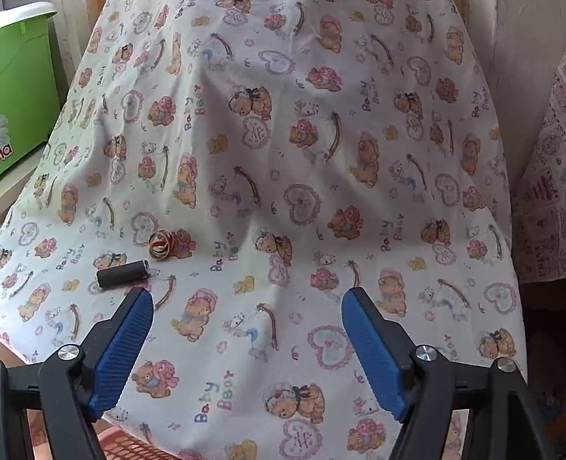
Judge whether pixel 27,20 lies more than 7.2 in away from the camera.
yes
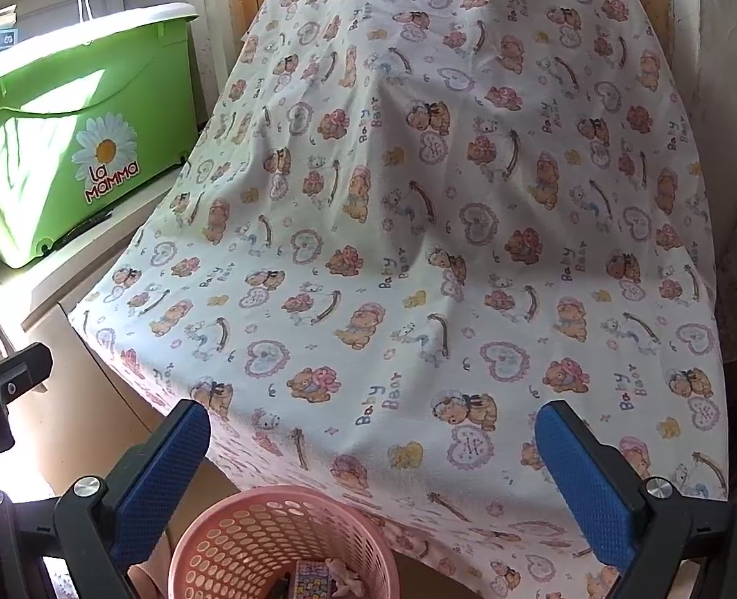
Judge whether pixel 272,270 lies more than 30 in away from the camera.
no
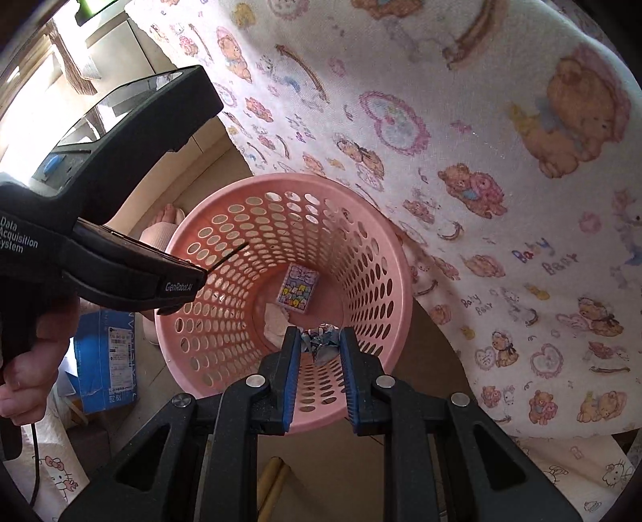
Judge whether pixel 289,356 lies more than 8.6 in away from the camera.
no
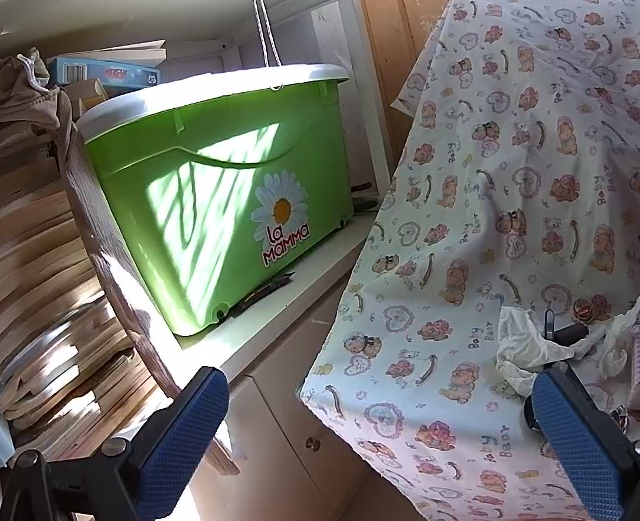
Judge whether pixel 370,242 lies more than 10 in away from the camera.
yes
